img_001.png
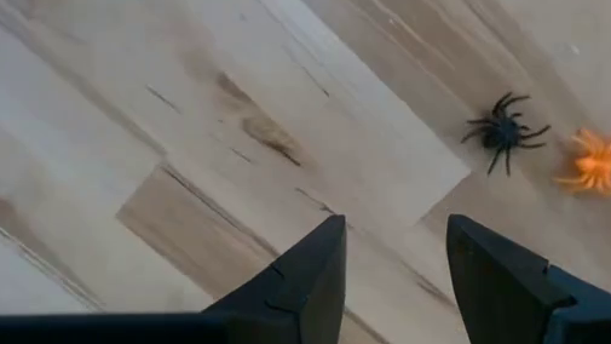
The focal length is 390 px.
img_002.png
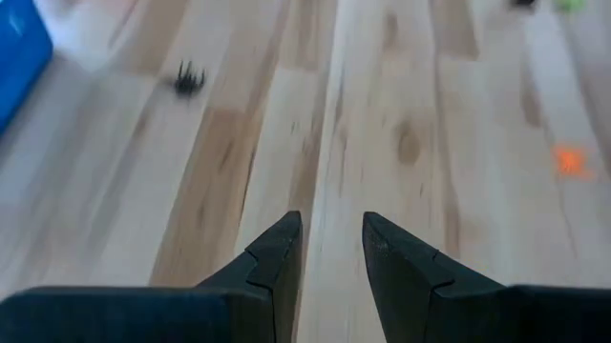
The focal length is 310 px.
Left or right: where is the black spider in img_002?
Left.

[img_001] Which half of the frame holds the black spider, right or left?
Right.

